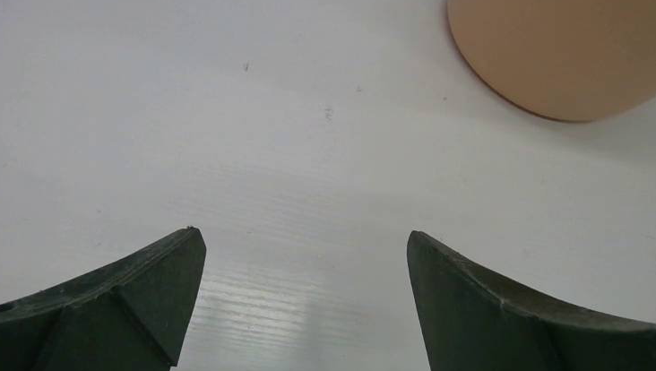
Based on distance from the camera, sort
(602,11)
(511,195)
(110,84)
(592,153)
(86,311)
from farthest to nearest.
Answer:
(592,153)
(511,195)
(110,84)
(602,11)
(86,311)

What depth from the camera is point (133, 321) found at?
9.2cm

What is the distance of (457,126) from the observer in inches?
12.74

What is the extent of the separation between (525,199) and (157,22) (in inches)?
12.70

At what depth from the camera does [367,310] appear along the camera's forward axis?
24.8 cm

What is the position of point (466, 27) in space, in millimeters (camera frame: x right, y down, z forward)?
(117, -134, 334)

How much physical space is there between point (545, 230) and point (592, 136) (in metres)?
0.116

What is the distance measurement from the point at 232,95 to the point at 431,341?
0.234 meters

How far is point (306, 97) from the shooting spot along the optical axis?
0.305 meters

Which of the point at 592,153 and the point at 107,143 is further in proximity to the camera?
the point at 592,153

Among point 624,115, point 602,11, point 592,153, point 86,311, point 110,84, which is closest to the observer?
point 86,311

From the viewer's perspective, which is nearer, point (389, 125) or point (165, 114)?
point (165, 114)

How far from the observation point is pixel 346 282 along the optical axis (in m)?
0.252

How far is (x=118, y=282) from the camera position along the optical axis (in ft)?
0.289

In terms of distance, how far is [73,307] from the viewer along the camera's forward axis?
7.2 cm

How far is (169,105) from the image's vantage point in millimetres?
278

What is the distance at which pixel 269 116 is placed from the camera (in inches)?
11.47

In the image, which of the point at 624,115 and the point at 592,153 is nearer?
the point at 592,153

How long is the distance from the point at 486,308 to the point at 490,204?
23.9cm

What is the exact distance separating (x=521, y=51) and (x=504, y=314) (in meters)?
0.278

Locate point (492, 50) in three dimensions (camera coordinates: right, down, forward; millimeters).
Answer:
(131, -108, 316)

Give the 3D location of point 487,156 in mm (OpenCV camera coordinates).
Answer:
(129, -23, 318)

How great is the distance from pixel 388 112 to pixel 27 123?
257mm
